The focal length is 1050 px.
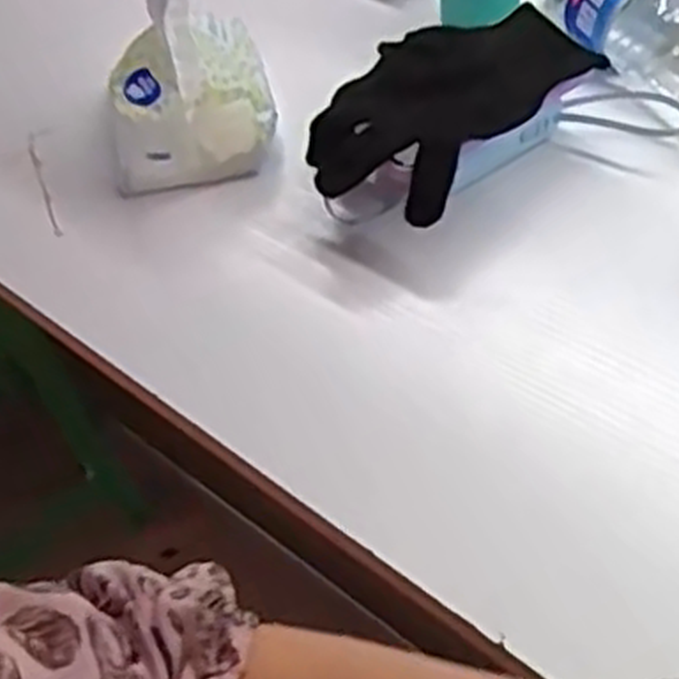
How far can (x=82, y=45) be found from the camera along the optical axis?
39.67 inches

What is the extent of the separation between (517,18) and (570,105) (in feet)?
0.220

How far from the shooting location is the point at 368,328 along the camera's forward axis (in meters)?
0.610

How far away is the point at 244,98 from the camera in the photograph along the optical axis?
2.144 feet

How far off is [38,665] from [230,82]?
17.37 inches

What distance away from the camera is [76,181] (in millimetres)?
669

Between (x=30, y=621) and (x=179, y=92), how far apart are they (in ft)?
1.336

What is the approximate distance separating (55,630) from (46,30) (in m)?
0.803

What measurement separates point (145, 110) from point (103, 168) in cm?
5.3

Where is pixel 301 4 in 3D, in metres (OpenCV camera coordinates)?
(-0.031, -0.274, 0.855)

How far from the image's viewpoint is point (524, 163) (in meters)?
0.646

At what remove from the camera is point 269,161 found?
26.22 inches

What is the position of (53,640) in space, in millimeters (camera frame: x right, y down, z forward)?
(-82, 87, 300)

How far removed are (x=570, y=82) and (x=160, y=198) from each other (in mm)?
264

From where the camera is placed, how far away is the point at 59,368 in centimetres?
111.8

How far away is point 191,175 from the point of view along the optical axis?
0.655 m

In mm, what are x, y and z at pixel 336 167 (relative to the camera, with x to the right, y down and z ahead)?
(-2, -98, 593)

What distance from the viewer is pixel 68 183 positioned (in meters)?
0.669
